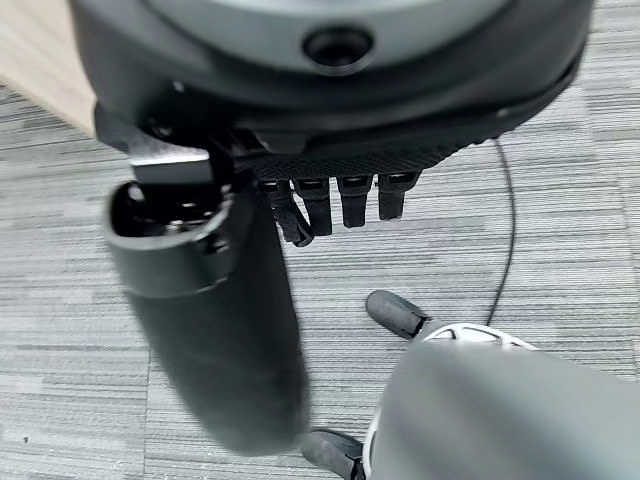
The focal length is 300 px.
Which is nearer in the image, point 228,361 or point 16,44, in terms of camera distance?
point 228,361

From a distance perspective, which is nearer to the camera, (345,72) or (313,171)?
(345,72)

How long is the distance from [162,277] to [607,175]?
0.779 m

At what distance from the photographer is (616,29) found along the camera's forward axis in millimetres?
582

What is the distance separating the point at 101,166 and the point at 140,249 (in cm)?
85.8

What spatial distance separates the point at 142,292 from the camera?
6.5 centimetres

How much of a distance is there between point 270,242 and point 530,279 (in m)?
0.644

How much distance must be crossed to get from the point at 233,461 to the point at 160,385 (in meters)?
0.216

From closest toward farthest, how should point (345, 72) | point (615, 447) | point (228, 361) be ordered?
point (345, 72)
point (228, 361)
point (615, 447)

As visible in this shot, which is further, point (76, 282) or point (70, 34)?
point (76, 282)

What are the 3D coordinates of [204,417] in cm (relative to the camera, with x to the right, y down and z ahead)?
(-3.6, 5.3, 9.5)

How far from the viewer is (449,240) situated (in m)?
0.597

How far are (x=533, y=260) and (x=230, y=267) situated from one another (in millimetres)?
660

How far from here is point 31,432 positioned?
680 millimetres

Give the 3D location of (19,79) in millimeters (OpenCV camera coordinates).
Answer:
(-464, -264, 462)

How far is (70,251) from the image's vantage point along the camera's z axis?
2.364 feet

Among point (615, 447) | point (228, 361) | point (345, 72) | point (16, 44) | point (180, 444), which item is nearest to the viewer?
point (345, 72)

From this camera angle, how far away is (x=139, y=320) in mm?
79

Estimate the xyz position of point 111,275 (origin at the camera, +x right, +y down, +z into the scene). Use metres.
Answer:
(-0.471, 0.058, 0.690)

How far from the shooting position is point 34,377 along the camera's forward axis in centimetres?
69.7

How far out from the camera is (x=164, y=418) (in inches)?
24.87

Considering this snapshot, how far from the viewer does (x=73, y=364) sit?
2.238ft

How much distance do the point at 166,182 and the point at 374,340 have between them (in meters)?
0.572
